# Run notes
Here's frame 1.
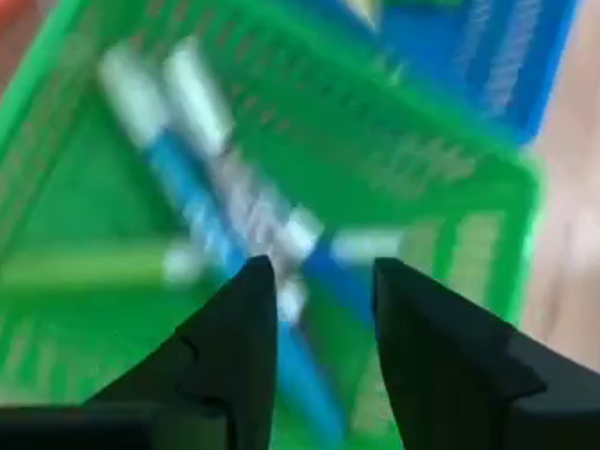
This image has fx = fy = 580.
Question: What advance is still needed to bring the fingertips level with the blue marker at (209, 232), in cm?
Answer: Close to 6 centimetres.

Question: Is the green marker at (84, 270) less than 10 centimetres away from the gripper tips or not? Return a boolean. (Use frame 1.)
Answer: True

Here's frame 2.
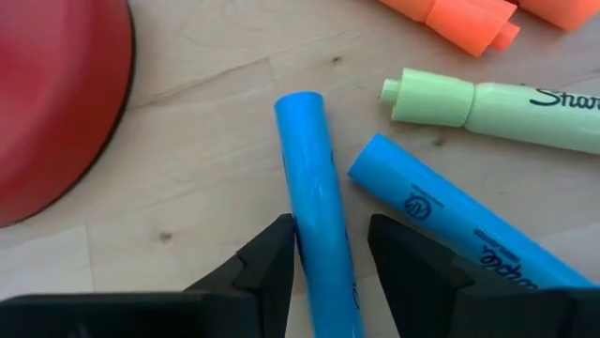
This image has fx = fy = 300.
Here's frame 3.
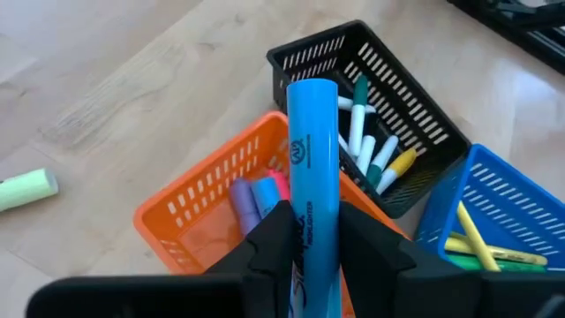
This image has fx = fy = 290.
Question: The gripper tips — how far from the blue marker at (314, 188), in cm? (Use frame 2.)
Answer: Around 2 centimetres to the blue marker at (314, 188).

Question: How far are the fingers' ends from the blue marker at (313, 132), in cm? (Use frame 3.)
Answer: Roughly 3 centimetres.

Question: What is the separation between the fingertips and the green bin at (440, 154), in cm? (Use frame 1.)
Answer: The green bin at (440, 154) is 9 centimetres away.

